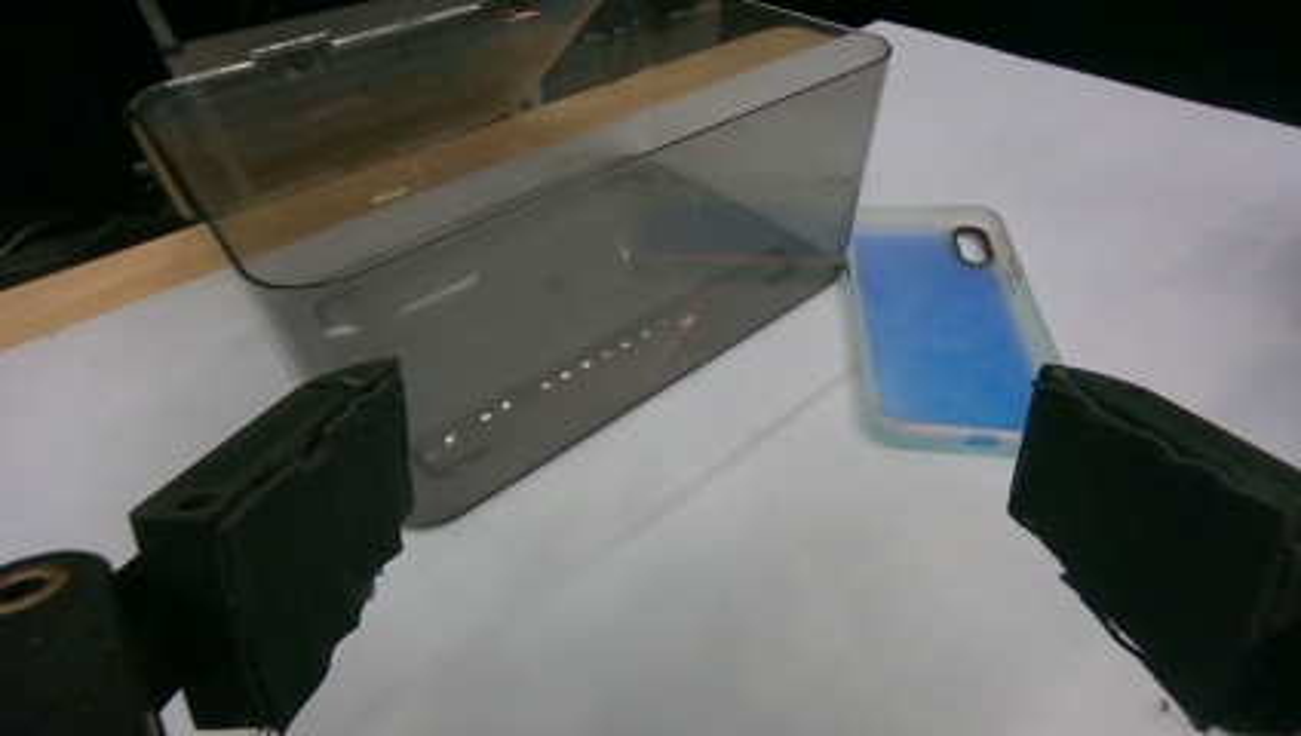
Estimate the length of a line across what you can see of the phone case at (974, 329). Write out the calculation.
Real size ≈ 7.7 cm
Edges: (859, 333), (1043, 327)
Size in the image = √((1043 − 859)² + (333 − 327)²) = 184 px
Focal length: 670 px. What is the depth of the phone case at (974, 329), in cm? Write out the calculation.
Depth = focal length × real size ÷ size in the image = 670 × 7.7 ÷ 184 = 28.0 cm
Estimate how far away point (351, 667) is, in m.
0.18
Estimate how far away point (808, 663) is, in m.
0.18
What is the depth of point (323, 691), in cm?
17.9
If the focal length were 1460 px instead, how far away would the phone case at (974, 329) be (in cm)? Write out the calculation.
Depth = focal length × real size ÷ size in the image = 1460 × 7.7 ÷ 184 = 61.1 cm
